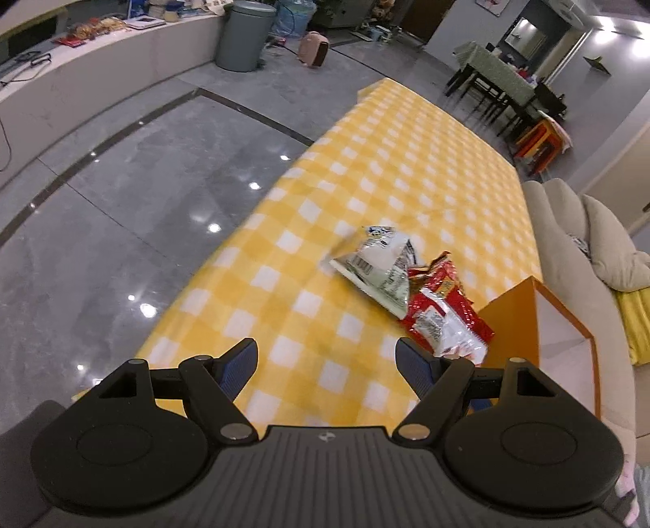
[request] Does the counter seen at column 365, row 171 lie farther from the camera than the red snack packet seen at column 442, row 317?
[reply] yes
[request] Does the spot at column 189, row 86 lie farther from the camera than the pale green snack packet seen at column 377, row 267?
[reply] yes
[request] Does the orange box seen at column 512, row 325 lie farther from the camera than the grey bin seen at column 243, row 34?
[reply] no
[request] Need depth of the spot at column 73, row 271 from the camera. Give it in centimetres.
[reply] around 58.2 centimetres
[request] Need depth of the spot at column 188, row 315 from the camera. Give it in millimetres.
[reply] around 272 millimetres
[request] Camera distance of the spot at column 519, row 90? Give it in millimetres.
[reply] around 2280 millimetres
